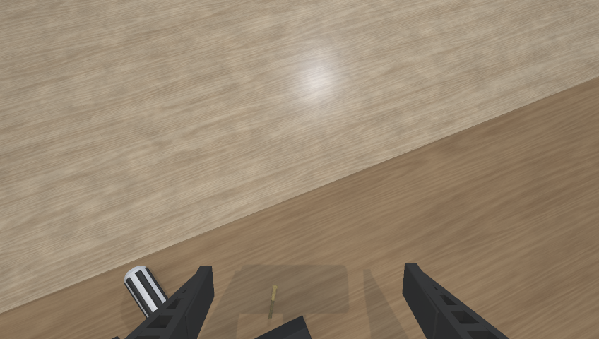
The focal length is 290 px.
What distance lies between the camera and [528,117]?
11.74 inches

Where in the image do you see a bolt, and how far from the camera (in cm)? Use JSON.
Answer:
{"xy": [273, 300], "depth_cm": 23.2}

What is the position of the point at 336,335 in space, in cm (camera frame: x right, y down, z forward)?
(3.0, 13.3, 23.1)

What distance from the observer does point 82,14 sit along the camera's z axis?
1.011m

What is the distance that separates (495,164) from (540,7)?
1.314 meters

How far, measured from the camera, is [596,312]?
0.811 ft

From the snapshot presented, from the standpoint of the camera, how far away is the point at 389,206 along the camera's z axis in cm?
26.3

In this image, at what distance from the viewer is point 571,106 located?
305 mm

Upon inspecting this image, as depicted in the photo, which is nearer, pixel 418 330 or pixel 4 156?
pixel 418 330

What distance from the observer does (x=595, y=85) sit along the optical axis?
1.031ft

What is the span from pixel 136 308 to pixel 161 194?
2.240ft

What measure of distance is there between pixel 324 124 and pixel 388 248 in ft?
2.378

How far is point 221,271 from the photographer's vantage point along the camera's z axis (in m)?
0.240

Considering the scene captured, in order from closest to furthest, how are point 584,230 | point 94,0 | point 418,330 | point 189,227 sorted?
1. point 418,330
2. point 584,230
3. point 189,227
4. point 94,0

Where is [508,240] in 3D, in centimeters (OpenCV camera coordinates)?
(18.9, 6.4, 26.1)

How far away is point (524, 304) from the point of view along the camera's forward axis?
0.246 m

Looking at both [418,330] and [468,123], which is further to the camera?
[468,123]

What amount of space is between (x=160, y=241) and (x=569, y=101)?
89.2 cm
